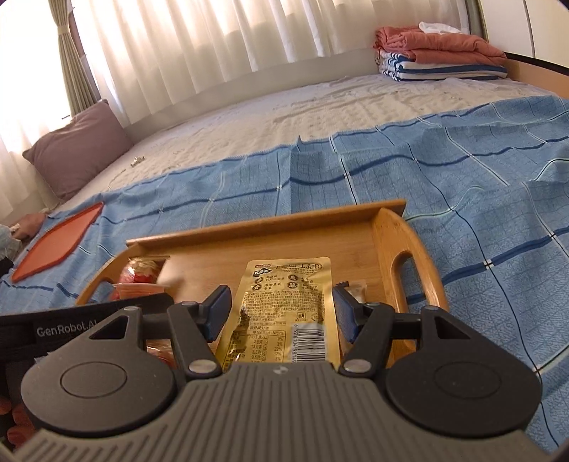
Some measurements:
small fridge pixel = Not visible.
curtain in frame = Yes.
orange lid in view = Yes.
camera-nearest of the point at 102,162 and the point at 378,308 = point at 378,308
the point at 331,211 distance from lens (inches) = 11.1
